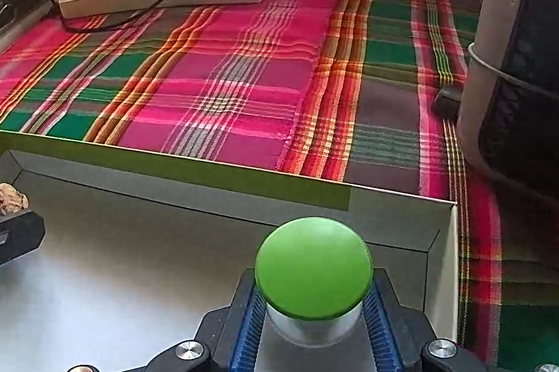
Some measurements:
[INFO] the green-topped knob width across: 1.3 in
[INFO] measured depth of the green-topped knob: 4.1 in
